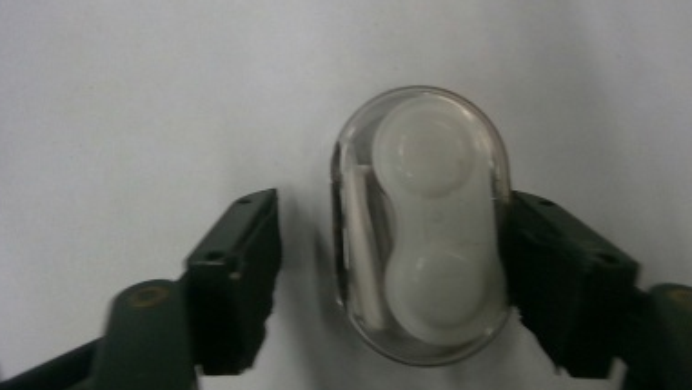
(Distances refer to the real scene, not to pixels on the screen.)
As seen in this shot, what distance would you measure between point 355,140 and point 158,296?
61 mm

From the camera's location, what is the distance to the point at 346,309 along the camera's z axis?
0.10m

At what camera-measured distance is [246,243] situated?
0.229 feet

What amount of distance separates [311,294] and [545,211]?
0.06 m

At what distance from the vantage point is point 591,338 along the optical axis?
0.214 feet

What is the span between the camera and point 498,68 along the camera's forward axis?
111 mm

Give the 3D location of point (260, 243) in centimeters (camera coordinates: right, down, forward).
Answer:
(-1.6, 1.0, 7.6)

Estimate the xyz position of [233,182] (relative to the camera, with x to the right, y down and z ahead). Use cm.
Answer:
(-3.1, -0.4, 11.1)

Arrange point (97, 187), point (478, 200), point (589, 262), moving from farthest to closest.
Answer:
point (97, 187)
point (478, 200)
point (589, 262)

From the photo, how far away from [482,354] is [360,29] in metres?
0.10

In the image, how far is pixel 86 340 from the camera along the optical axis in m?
0.11

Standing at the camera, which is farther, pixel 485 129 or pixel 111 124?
pixel 111 124

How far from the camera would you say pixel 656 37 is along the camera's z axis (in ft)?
0.36

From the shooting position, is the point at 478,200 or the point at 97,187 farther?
the point at 97,187

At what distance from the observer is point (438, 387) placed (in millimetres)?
106

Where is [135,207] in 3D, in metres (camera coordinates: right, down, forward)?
(-0.059, 0.004, 0.111)

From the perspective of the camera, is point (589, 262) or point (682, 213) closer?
point (589, 262)

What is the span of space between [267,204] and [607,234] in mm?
92

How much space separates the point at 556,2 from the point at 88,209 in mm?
145

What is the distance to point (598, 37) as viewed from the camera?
111mm

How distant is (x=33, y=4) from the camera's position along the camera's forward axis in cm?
11.5

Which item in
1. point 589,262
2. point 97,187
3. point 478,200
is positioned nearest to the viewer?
point 589,262

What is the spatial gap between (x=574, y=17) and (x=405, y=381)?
4.44 inches
